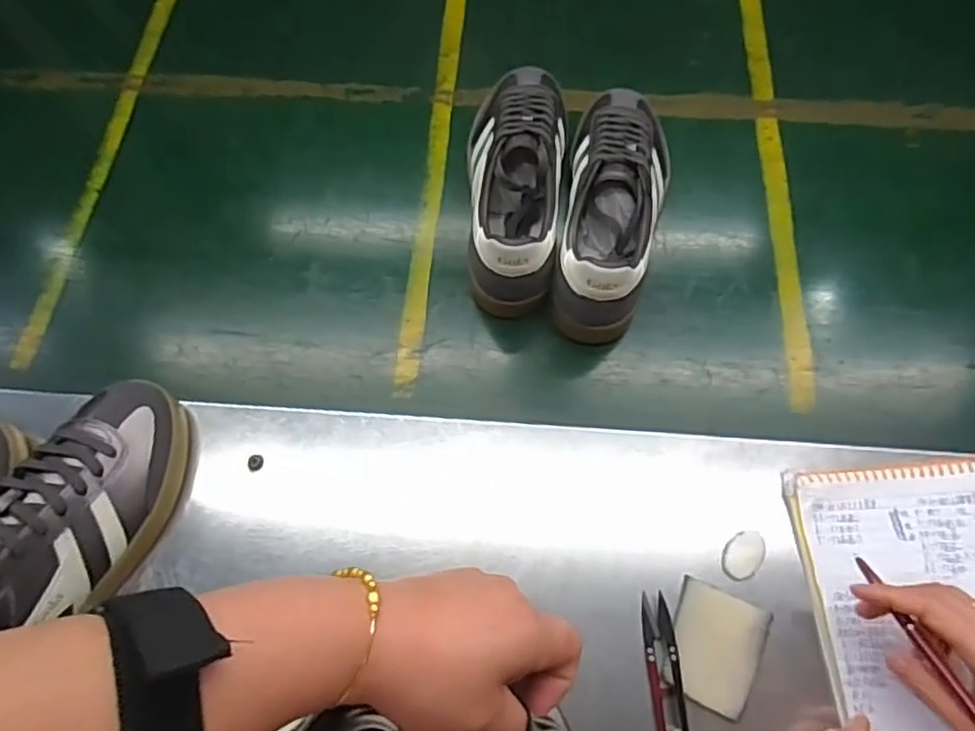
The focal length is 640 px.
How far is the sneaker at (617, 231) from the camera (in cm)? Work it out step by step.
Edge pixels: (630, 89), (593, 344)
Physical size parallel to the image plane ≈ 23.6 cm
Size in pixels = √((630 - 593)² + (344 - 89)²) = 258 px
Distance = focal length × physical size / size in pixels = 640 × 23.6 / 258 = 58.5 cm
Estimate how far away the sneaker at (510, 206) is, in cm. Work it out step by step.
Edge pixels: (523, 67), (504, 317)
Physical size parallel to the image plane ≈ 23.5 cm
Size in pixels = √((523 - 504)² + (317 - 67)²) = 251 px
Distance = focal length × physical size / size in pixels = 640 × 23.5 / 251 = 59.9 cm
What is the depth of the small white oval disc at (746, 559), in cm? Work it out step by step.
Edge pixels: (743, 530), (743, 580)
Physical size parallel to the image plane ≈ 3.7 cm
Size in pixels = 580 - 530 = 50 px
Distance = focal length × physical size / size in pixels = 640 × 3.7 / 50 = 47.4 cm
